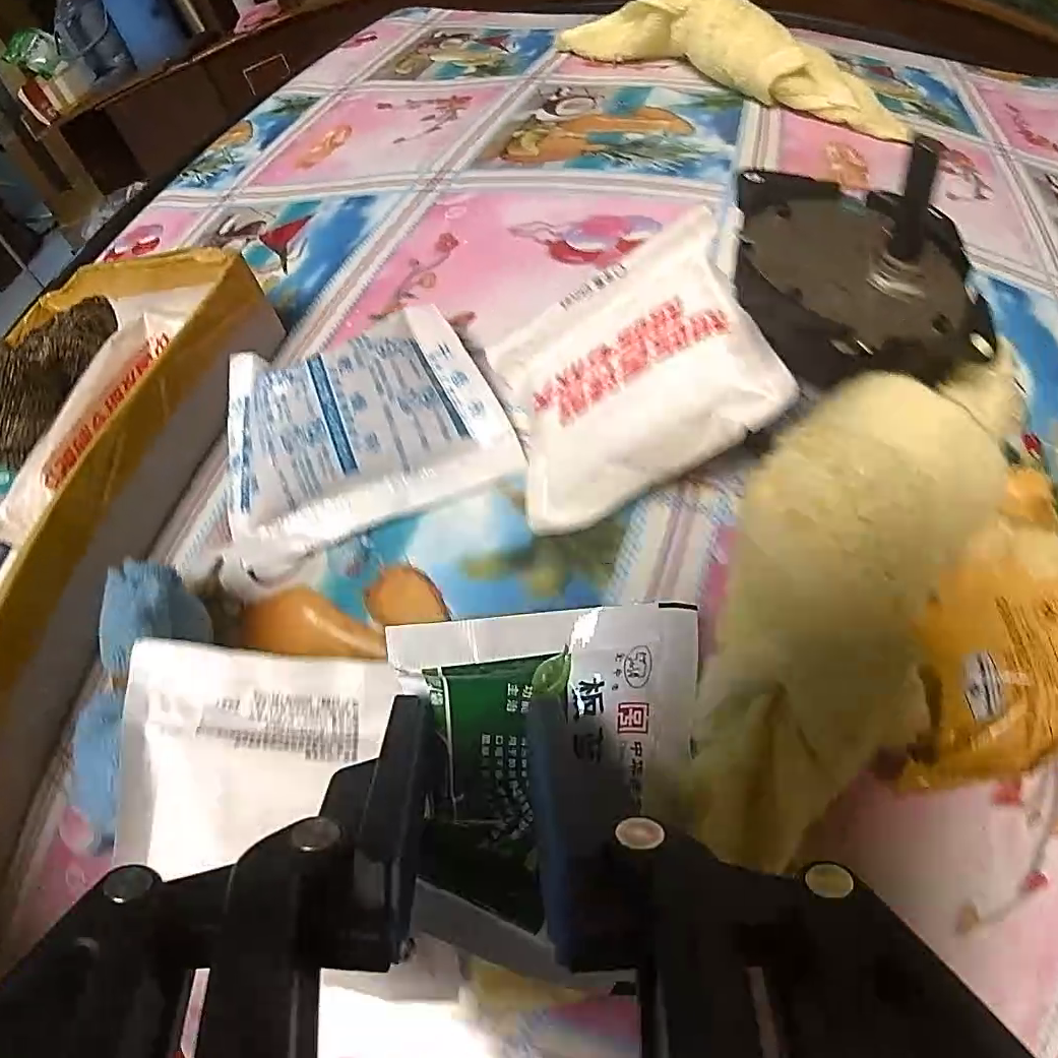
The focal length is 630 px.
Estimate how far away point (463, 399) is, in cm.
17.8
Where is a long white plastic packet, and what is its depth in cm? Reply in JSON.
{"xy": [384, 426], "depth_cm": 16.8}
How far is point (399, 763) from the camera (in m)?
0.098
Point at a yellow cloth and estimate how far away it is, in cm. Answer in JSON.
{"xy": [649, 32], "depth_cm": 28.0}
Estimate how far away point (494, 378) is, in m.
0.189
